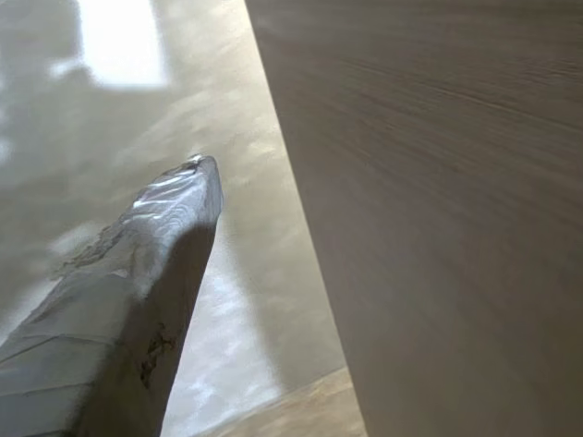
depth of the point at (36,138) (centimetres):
42.3
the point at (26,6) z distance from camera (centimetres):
39.5
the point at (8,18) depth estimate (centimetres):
39.7
